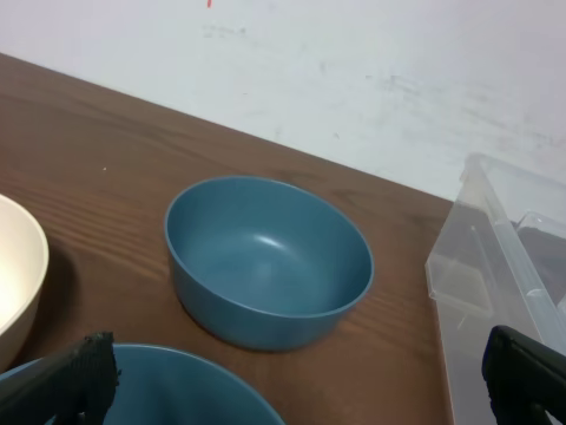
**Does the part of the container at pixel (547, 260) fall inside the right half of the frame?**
yes

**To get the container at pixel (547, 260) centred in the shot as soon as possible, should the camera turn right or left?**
right

